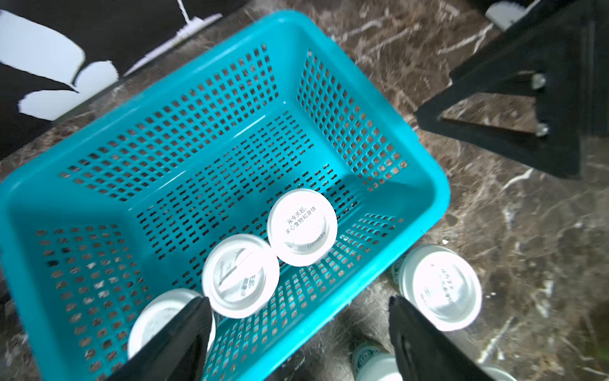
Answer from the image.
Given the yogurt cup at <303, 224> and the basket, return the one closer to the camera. the yogurt cup
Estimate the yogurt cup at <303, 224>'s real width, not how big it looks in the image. about 70 millimeters
